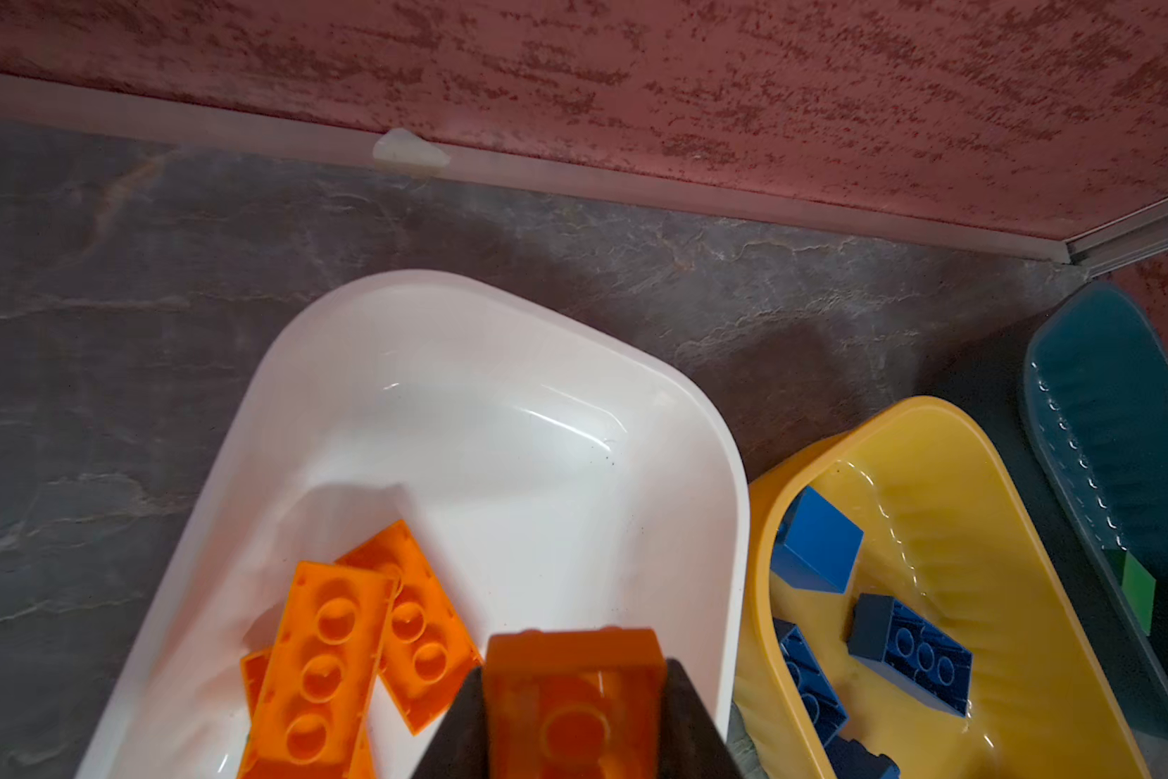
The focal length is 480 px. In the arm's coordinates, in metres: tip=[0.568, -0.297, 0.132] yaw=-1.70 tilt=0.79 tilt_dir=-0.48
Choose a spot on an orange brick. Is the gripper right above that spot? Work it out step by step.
Orange brick: at (570, 651)
Where the gripper would land: (568, 694)
Error right in the image ≈ -0.005 m
Error up in the image ≈ 0.009 m
Image right, in the arm's axes = (cos(yaw), sin(yaw)) = (cos(-1.70), sin(-1.70)) = (-0.129, -0.992)
Image up, in the arm's axes = (-sin(yaw), cos(yaw)) = (0.992, -0.129)
Move = error right × image right + error up × image up = -0.005 × (-0.129, -0.992) + 0.009 × (0.992, -0.129) = (0.010, 0.004) m
Target = tip + move = (0.568, -0.297) + (0.010, 0.004) = (0.578, -0.293) m
Distance to move = √(0.010² + 0.004²) = 0.011 m
Lined up (within 0.02 m)? 0.011 < 0.02, so yes
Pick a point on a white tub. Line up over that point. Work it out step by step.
White tub: at (560, 424)
Where the gripper would land: (568, 694)
Error right in the image ≈ 0.032 m
Error up in the image ≈ 0.078 m
Image right, in the arm's axes = (cos(yaw), sin(yaw)) = (cos(-1.70), sin(-1.70)) = (-0.129, -0.992)
Image up, in the arm's axes = (-sin(yaw), cos(yaw)) = (0.992, -0.129)
Move = error right × image right + error up × image up = 0.032 × (-0.129, -0.992) + 0.078 × (0.992, -0.129) = (0.073, -0.042) m
Target = tip + move = (0.568, -0.297) + (0.073, -0.042) = (0.641, -0.339) m
Distance to move = √(0.073² + (-0.042)²) = 0.084 m
Lined up before the move (within 0.02 m)? 0.084 ≥ 0.02, so no
